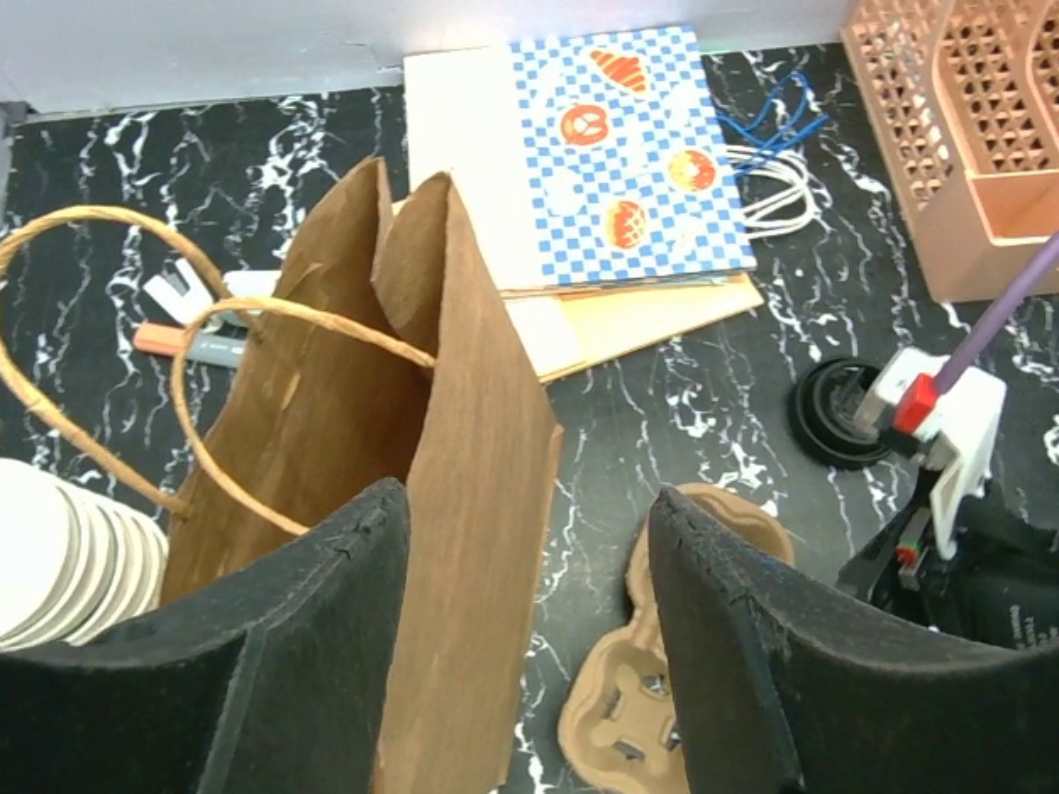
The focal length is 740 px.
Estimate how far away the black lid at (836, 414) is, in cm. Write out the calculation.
True size ≈ 8.4 cm
Edges: (831, 360), (842, 468)
Apparent size = √((842 - 831)² + (468 - 360)²) = 109 px
Distance = focal length × true size / apparent size = 740 × 8.4 / 109 = 57.0 cm
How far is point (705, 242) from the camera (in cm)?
60.3
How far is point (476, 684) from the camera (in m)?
0.352
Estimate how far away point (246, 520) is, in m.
0.279
